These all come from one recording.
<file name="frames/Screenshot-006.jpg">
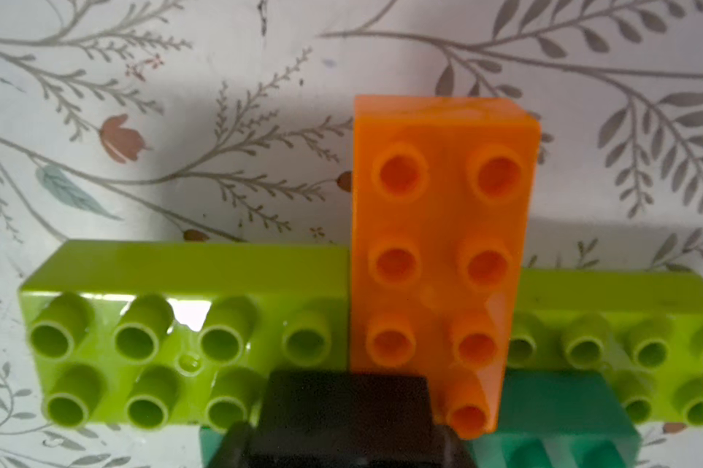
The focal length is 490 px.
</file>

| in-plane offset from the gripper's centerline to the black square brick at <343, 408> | 1 mm to the left; 12 mm up |
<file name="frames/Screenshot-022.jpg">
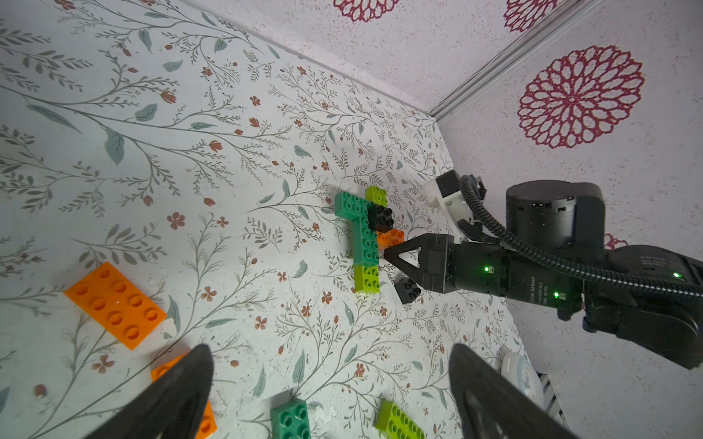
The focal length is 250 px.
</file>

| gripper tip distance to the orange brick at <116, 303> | 207 mm |
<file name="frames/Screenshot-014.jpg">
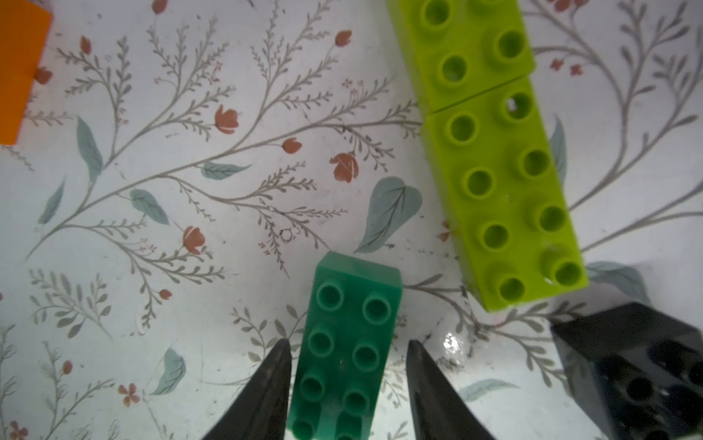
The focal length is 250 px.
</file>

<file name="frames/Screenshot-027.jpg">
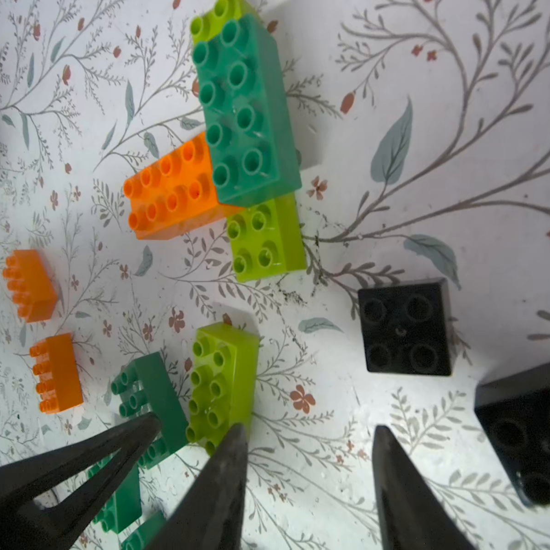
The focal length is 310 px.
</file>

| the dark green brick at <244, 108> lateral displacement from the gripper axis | 26 mm to the left |
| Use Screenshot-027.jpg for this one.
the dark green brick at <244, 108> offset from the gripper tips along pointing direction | 69 mm |
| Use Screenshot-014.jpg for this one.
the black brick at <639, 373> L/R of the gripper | right |
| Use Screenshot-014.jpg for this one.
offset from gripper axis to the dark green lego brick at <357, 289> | 2 mm to the right; 28 mm up |
